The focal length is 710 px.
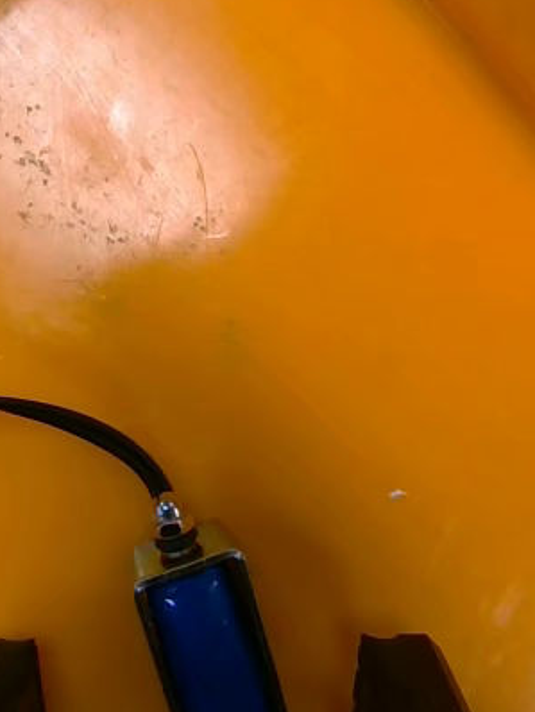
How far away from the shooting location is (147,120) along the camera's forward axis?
0.343ft

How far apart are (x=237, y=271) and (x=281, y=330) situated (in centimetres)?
1.1

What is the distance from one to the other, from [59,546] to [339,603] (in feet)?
0.144

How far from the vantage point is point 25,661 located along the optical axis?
3.73 inches

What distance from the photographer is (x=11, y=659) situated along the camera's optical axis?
9.4 cm

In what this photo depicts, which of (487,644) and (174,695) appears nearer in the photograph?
(174,695)

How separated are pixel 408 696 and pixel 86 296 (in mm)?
70

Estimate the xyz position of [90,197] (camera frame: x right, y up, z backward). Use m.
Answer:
(-0.027, 0.024, -0.103)

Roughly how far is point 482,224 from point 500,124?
0.016m

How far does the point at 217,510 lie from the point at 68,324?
0.036m

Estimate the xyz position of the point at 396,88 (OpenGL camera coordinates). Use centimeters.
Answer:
(2.0, 4.2, -11.1)

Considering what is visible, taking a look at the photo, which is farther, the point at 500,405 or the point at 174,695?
the point at 500,405

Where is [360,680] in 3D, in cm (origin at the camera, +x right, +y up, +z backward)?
(1.4, -4.8, -10.7)

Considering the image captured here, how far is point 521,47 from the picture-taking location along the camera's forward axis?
106 millimetres

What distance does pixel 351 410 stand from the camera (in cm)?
11.1

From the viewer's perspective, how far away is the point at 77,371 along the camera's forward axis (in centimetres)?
10.4

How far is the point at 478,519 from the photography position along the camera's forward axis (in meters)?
0.115

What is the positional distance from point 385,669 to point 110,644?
0.041m

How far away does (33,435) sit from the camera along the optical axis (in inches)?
4.07

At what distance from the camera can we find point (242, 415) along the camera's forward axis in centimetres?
10.8
